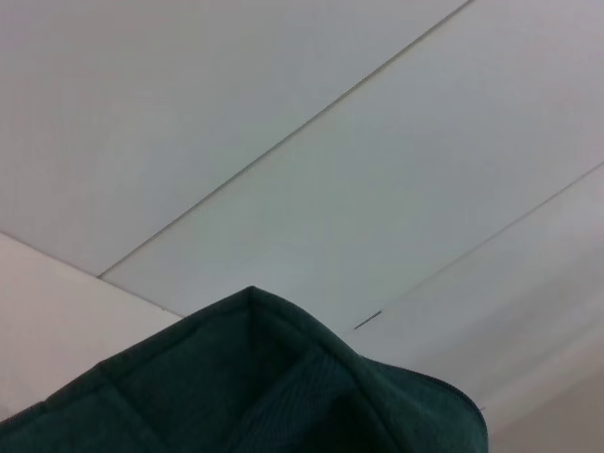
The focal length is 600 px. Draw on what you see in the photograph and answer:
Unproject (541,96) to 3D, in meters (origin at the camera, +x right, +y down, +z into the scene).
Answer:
(0.227, -0.124, 0.581)

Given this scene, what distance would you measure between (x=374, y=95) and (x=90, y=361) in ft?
0.989

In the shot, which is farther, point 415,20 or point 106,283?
point 106,283

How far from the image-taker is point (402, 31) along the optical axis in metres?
0.451

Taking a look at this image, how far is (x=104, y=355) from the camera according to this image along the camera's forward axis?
1.546ft

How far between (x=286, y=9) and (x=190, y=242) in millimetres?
230

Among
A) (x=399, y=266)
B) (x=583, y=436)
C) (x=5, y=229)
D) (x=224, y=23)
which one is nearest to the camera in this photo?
(x=224, y=23)

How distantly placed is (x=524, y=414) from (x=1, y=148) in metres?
1.618

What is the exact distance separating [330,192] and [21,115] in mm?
278

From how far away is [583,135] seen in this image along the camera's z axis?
0.665 m

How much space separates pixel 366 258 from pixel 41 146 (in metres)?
0.385

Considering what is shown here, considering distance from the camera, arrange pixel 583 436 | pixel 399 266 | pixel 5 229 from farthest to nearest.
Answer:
pixel 583 436 > pixel 399 266 > pixel 5 229

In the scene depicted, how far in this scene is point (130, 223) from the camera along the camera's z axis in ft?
1.619

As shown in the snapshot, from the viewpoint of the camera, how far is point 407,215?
2.138 feet

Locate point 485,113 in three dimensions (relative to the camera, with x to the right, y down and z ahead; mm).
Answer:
(170, -105, 567)

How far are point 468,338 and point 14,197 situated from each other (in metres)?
0.801

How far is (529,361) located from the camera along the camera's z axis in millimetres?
1287

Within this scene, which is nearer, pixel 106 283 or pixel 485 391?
pixel 106 283

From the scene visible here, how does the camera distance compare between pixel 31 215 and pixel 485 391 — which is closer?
pixel 31 215

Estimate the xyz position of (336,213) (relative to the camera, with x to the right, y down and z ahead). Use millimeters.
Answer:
(34, -13, 597)

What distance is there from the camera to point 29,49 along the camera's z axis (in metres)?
0.352

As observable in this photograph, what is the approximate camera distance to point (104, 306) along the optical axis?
51.3 centimetres

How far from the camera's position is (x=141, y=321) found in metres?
0.555
